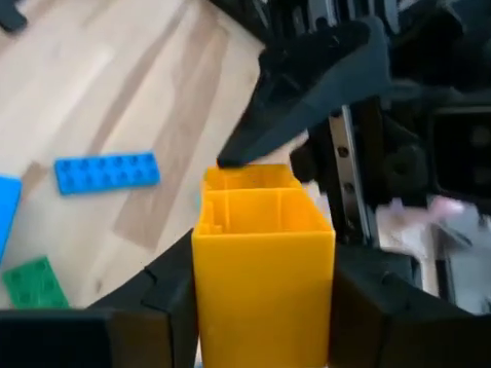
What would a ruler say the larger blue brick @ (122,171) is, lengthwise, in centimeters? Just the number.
9.6
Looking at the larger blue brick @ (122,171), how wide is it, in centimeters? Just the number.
3.2
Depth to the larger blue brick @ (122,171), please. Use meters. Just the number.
0.324
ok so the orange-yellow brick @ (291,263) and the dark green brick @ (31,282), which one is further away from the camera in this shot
dark green brick
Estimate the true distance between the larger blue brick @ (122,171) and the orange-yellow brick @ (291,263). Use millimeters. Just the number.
277
